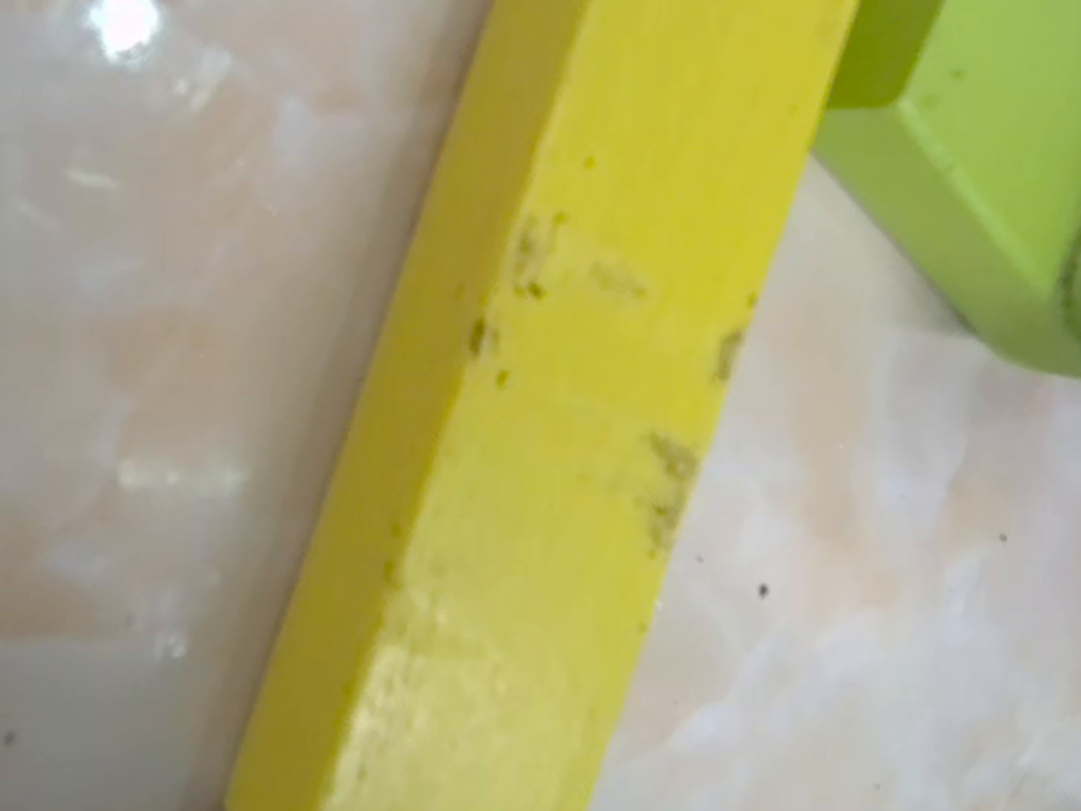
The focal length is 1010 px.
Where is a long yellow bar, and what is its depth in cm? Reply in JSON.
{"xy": [603, 216], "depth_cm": 7.5}
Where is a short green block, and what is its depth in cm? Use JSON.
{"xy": [1003, 135], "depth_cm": 10.2}
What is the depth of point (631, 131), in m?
0.075
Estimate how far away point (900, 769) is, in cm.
14.4
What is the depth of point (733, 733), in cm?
12.2
